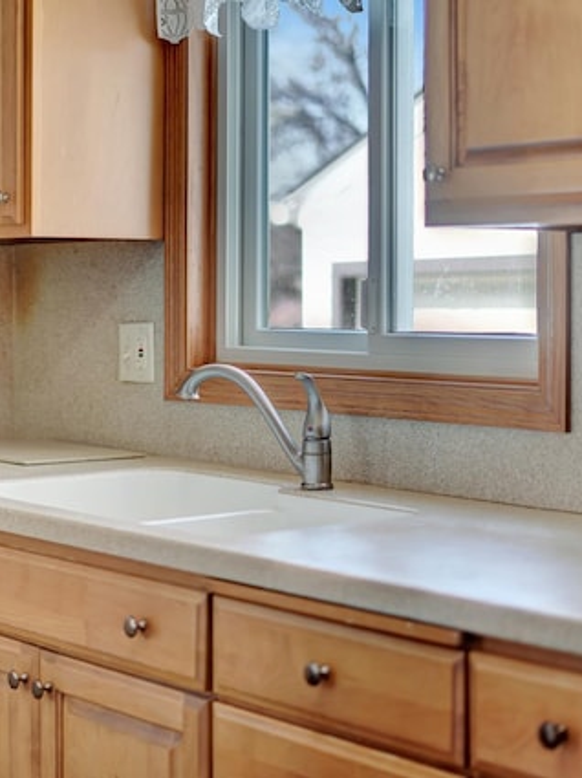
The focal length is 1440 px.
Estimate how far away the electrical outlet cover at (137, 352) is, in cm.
292.8
